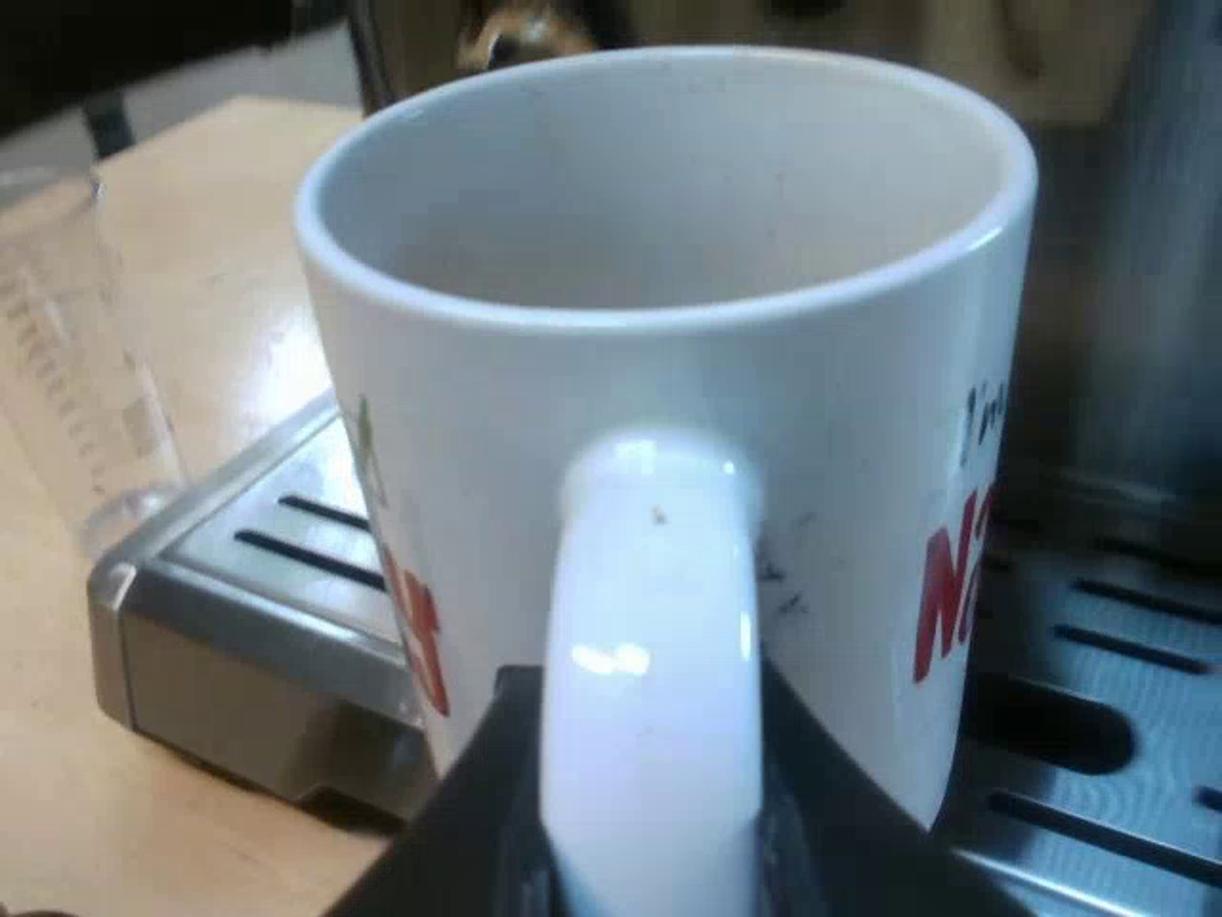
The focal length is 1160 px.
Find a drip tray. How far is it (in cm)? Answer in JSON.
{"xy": [249, 650], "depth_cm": 27.0}
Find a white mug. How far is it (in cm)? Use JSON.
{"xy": [634, 287], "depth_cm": 17.8}
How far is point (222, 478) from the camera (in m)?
0.32
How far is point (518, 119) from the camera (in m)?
0.16
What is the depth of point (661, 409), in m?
0.11
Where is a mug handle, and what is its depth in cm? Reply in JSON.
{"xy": [652, 784], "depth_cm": 8.3}
